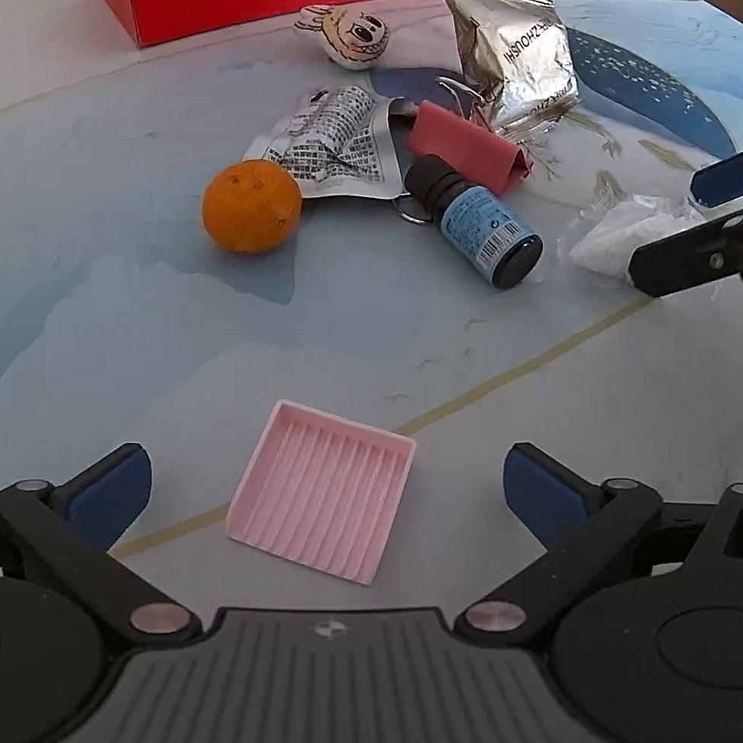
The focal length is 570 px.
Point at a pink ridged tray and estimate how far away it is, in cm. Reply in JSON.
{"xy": [324, 492], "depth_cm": 15.4}
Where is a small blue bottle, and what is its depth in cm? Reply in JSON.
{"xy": [477, 228], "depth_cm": 19.7}
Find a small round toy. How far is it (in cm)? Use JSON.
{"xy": [355, 33], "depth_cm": 29.7}
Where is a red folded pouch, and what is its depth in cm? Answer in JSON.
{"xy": [466, 148], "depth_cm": 23.1}
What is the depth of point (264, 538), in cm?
14.7
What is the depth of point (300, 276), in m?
0.209
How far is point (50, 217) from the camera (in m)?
0.232
